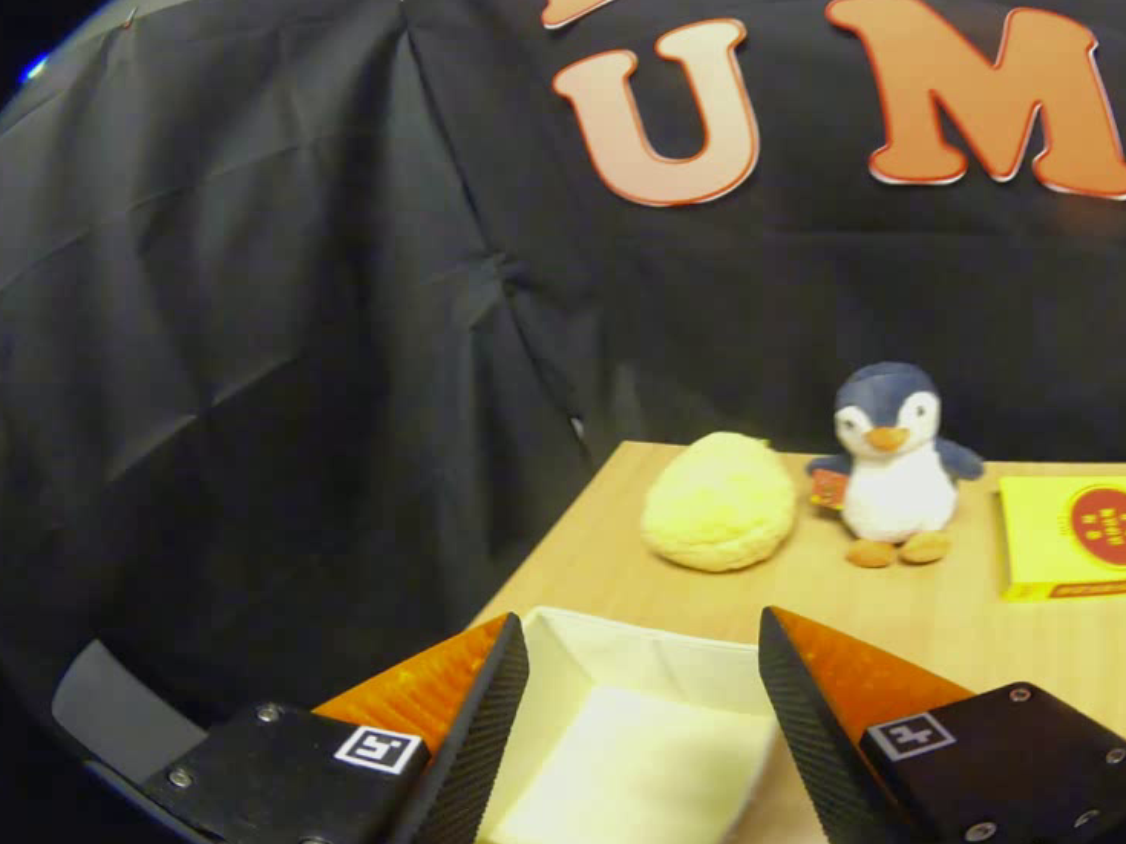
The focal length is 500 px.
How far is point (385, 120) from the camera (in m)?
0.728
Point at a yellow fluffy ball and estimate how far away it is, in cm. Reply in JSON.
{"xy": [719, 503], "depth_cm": 47.4}
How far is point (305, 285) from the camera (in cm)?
70.0
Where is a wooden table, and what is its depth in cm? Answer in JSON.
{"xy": [1014, 641], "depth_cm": 31.9}
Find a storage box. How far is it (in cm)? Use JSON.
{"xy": [631, 748], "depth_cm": 33.1}
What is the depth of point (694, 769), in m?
0.305
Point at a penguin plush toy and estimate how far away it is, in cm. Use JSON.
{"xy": [892, 464], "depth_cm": 44.0}
